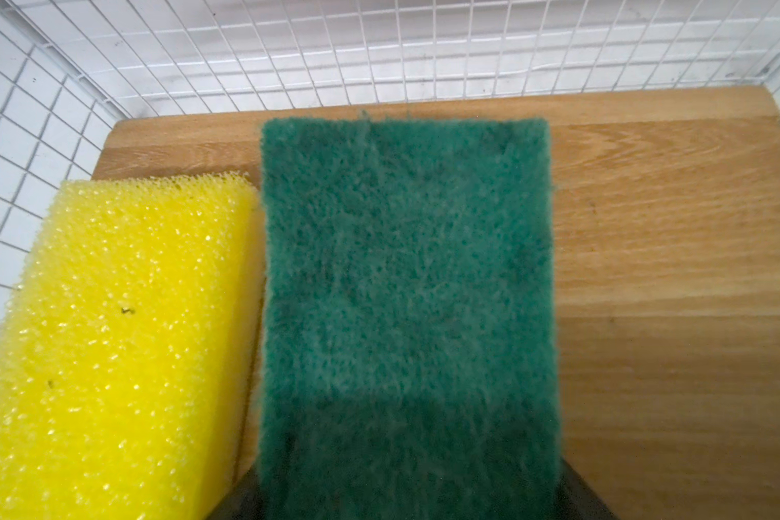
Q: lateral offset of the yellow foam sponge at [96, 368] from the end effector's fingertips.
Roughly 88 millimetres left for the yellow foam sponge at [96, 368].
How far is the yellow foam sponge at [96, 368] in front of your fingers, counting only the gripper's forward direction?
The yellow foam sponge at [96, 368]: 15 millimetres.
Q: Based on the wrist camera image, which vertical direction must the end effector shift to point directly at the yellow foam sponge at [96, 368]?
Move up in the image.
